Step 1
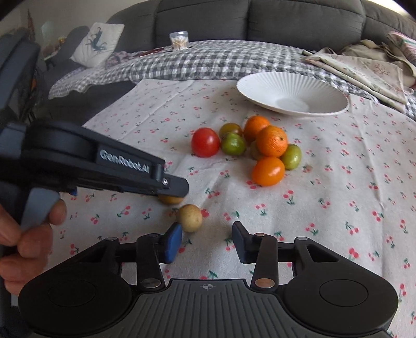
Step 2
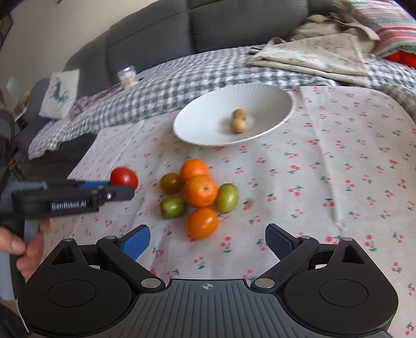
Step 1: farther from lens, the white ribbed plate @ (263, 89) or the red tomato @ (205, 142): white ribbed plate
